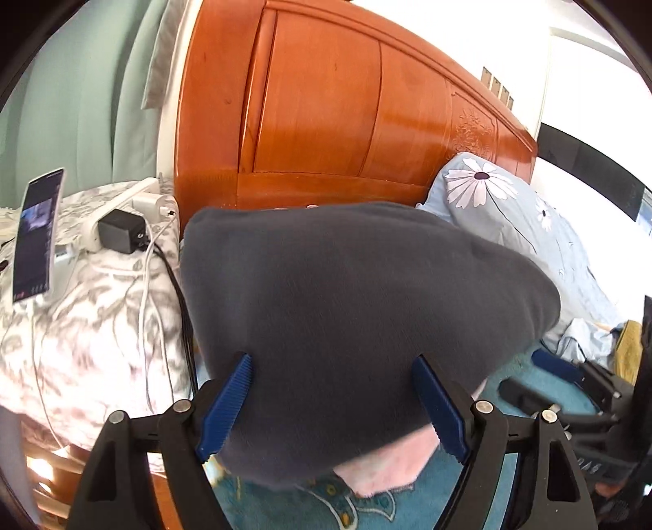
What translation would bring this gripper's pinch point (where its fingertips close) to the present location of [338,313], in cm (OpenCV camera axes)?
(0.5, -1.9, 1.2)

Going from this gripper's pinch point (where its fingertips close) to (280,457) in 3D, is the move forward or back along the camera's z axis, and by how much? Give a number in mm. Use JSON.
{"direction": "back", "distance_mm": 36}

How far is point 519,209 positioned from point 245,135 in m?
0.77

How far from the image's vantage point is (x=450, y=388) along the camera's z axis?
0.08 metres

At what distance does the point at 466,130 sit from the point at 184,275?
92.0 cm

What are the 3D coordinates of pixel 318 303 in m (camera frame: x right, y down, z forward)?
(-0.007, 0.010, 0.143)

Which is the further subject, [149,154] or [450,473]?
[149,154]

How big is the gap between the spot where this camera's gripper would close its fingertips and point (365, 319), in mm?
29

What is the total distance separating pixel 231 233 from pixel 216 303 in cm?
6.2

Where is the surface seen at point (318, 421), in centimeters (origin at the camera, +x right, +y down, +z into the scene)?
(-0.6, 6.4, 10.6)

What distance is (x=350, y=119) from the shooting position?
47.5cm

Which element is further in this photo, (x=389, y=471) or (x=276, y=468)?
(x=389, y=471)

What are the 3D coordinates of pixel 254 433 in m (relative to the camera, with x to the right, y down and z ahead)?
(-0.035, 0.068, 0.098)

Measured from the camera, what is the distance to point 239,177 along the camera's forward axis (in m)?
0.45

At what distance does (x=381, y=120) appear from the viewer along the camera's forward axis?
508 mm

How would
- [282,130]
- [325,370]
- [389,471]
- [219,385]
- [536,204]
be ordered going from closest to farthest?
[219,385], [325,370], [389,471], [282,130], [536,204]

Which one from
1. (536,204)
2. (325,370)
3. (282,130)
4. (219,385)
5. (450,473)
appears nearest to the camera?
(219,385)

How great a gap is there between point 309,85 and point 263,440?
1.810 ft

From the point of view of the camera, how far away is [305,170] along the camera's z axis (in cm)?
51.4

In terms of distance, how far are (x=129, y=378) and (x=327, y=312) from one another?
0.21 m

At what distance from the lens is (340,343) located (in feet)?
0.43

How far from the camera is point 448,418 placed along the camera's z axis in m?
0.07

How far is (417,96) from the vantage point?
50.6 centimetres

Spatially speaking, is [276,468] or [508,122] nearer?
[276,468]

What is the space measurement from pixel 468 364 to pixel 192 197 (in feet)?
1.70

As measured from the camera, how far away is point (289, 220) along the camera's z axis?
193 mm

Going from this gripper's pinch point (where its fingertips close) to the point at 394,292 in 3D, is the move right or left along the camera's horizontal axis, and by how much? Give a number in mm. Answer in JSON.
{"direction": "right", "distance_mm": 42}
